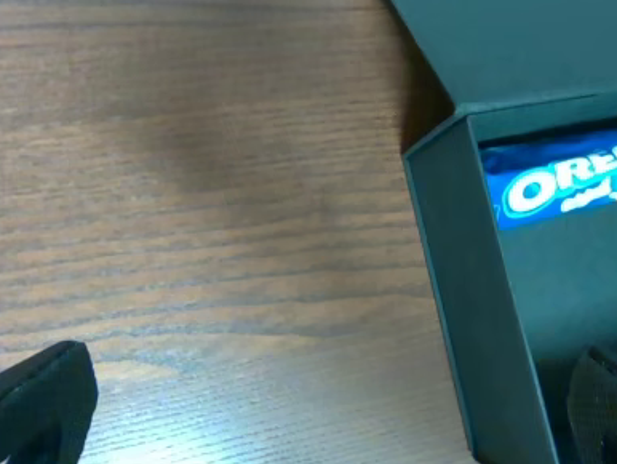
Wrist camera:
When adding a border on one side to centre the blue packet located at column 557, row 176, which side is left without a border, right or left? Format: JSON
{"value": "left"}

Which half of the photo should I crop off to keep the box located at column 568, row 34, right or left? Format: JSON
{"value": "left"}

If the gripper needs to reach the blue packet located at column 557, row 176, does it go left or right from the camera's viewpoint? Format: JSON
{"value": "right"}

